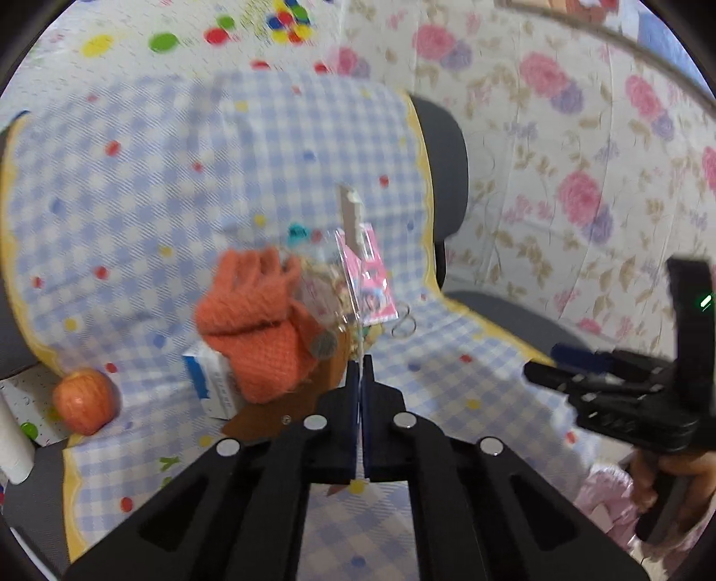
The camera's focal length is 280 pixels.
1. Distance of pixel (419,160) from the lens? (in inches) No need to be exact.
15 inches
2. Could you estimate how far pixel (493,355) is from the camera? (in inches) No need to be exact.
13 inches
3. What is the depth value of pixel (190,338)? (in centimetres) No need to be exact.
26 centimetres
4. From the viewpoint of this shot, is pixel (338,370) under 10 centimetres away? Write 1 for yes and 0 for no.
0
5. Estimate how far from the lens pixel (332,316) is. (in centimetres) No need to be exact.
24 centimetres
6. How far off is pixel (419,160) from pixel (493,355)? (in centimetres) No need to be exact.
30 centimetres
